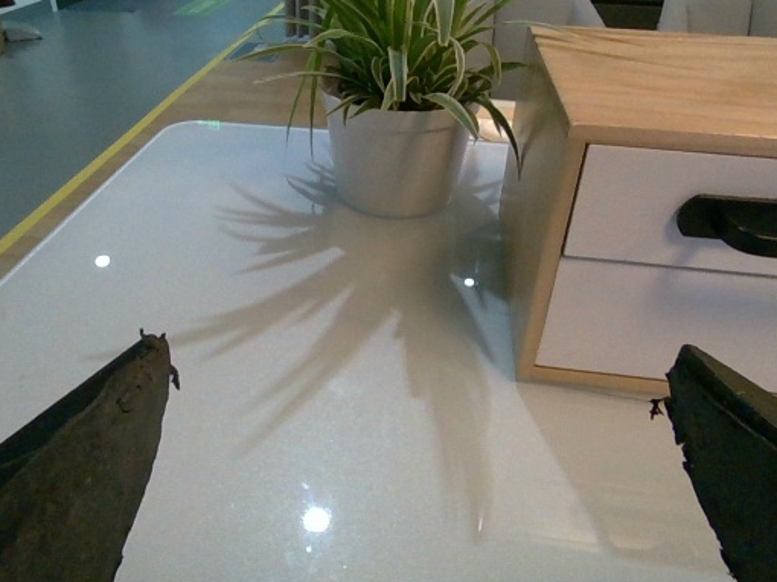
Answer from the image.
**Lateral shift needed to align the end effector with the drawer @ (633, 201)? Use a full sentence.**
The left/right gap between the gripper fingers and the drawer @ (633, 201) measures 0.161 meters right.

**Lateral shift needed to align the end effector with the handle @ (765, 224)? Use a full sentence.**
The left/right gap between the gripper fingers and the handle @ (765, 224) measures 0.231 meters right.

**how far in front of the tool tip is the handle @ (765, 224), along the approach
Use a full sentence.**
Moving straight along its axis, the tool tip reaches the level of the handle @ (765, 224) after 0.231 meters.

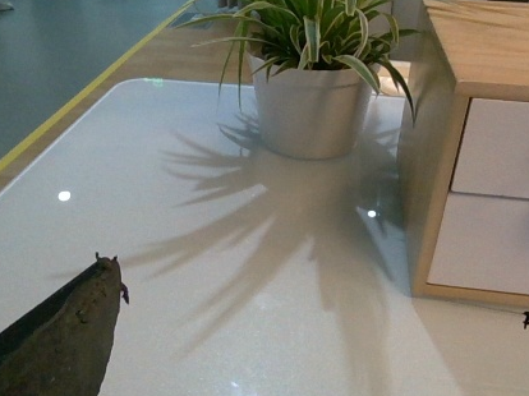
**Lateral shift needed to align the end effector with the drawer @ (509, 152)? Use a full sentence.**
The left/right gap between the gripper fingers and the drawer @ (509, 152) measures 0.162 meters right.

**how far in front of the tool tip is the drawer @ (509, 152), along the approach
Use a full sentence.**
Moving straight along its axis, the tool tip reaches the level of the drawer @ (509, 152) after 0.256 meters.

